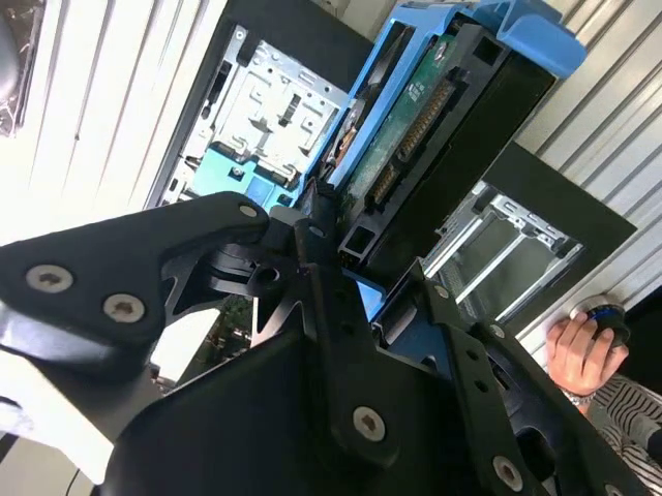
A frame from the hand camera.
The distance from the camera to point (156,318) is 7 centimeters.
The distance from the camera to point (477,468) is 7 centimeters.
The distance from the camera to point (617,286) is 59 centimeters.
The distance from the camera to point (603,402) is 90 centimeters.
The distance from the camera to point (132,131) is 48 centimeters.
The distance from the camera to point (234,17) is 26 centimeters.
